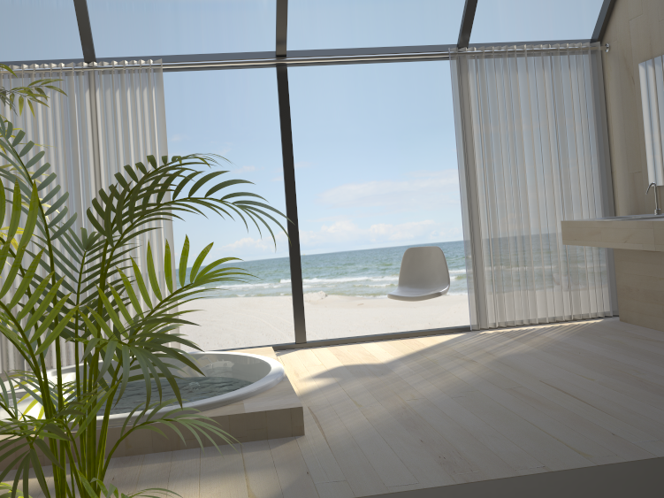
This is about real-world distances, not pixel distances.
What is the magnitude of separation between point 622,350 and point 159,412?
2841mm

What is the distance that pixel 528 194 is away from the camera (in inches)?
230

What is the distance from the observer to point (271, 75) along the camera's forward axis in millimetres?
15780

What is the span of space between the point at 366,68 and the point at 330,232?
3.45 metres

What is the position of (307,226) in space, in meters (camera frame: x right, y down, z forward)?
(-0.51, -0.47, 15.98)

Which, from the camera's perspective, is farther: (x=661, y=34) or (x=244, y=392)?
(x=661, y=34)

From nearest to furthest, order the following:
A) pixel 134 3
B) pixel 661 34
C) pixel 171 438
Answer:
pixel 171 438
pixel 661 34
pixel 134 3

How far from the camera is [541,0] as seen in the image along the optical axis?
15.5 metres

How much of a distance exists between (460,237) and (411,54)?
10614mm

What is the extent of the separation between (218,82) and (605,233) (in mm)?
11706

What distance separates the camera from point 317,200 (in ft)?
52.4

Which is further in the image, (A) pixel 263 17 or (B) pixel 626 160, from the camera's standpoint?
(A) pixel 263 17

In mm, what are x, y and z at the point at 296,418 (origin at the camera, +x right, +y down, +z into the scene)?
(-154, 736, 3486)

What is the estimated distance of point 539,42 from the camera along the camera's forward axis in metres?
5.92

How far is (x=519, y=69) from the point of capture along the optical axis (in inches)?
228

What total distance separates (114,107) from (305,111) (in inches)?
423

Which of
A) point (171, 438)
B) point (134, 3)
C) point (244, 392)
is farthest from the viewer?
point (134, 3)

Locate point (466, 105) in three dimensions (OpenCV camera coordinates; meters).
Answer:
(0.99, -1.06, 5.72)

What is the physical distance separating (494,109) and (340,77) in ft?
34.4

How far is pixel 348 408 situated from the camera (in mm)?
3907

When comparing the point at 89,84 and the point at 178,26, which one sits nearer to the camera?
the point at 89,84

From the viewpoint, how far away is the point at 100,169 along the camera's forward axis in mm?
5295

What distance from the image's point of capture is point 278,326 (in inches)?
630
